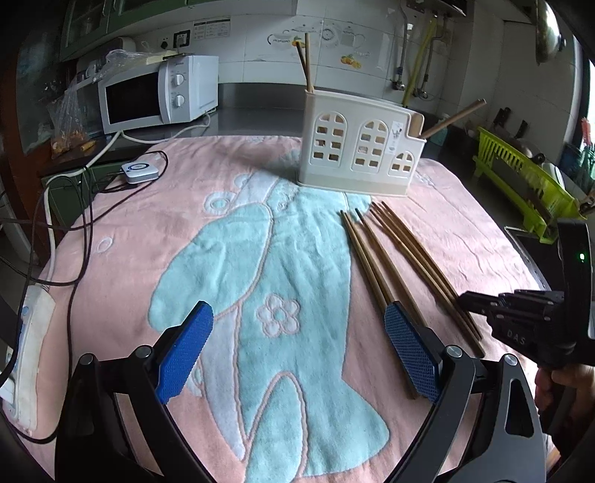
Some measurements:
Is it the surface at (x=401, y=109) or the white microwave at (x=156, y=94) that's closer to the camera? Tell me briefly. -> It looks like the surface at (x=401, y=109) is nearer.
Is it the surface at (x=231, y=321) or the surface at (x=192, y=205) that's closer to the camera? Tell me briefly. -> It looks like the surface at (x=231, y=321) is nearer.
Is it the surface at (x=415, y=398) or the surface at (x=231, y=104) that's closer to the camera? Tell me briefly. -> It looks like the surface at (x=415, y=398) is nearer.
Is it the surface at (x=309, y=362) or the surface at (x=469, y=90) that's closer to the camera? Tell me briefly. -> It looks like the surface at (x=309, y=362) is nearer.
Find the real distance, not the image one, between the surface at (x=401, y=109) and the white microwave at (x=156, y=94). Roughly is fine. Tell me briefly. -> Around 742 mm, point to point.
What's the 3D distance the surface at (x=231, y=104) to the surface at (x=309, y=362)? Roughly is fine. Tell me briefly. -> They're about 1080 mm apart.
